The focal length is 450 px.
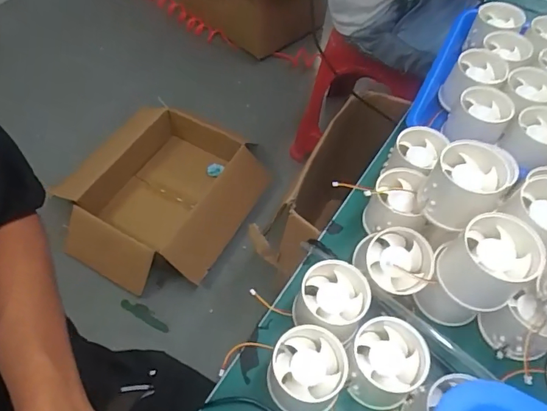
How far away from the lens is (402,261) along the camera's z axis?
370mm

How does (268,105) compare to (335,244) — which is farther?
(268,105)

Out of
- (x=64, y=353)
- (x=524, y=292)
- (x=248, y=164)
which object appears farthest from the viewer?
(x=248, y=164)

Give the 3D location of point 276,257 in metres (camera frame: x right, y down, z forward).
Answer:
(0.006, 0.104, 0.924)

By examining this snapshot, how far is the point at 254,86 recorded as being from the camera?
1782 millimetres

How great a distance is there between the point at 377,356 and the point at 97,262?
959mm

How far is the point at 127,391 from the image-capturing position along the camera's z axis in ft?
1.635

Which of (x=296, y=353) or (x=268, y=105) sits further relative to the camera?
(x=268, y=105)

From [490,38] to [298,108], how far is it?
1214mm

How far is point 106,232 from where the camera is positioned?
1.115 metres

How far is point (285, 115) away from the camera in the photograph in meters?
1.769

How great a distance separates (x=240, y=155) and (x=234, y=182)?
8.5 centimetres

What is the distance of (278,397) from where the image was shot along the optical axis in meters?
0.348

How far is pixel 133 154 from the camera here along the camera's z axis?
1406 millimetres

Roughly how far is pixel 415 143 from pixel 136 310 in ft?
2.904

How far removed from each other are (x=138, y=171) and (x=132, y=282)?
38.2cm

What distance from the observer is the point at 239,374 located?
0.359 m

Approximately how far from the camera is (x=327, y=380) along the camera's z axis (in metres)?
0.322

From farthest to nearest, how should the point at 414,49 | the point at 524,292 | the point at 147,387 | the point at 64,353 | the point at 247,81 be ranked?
the point at 247,81
the point at 414,49
the point at 147,387
the point at 524,292
the point at 64,353

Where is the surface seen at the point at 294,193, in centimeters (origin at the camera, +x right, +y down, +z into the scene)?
(3.7, -2.2, 81.8)

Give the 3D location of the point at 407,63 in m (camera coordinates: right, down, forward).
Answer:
(0.279, -0.297, 0.954)

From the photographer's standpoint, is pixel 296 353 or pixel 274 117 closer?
pixel 296 353

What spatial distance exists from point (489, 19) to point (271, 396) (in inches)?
19.52
